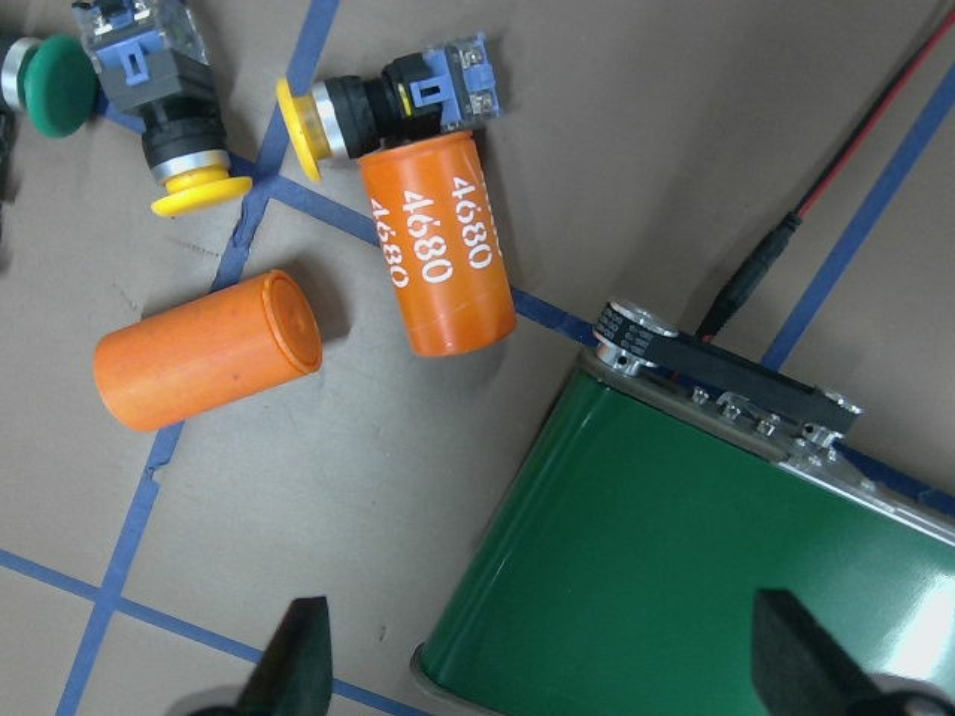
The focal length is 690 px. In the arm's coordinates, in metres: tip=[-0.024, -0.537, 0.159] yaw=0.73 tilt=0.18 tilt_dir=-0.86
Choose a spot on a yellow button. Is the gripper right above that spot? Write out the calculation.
Yellow button: at (396, 105)
Where the gripper would land: (510, 380)
Gap right in the picture ≈ -0.041 m
Gap up in the picture ≈ 0.119 m
Picture right, in the arm's axes = (cos(yaw), sin(yaw)) = (cos(0.73), sin(0.73)) = (0.745, 0.667)
Picture up, in the arm's axes = (-sin(yaw), cos(yaw)) = (-0.667, 0.745)
Move = gap right × picture right + gap up × picture up = -0.041 × (0.745, 0.667) + 0.119 × (-0.667, 0.745) = (-0.110, 0.061) m
Target = tip + move = (-0.024, -0.537) + (-0.110, 0.061) = (-0.134, -0.476) m
Length of the move = √((-0.110)² + 0.061²) = 0.126 m
Lined up (within 0.02 m)? 0.126 ≥ 0.02, so no
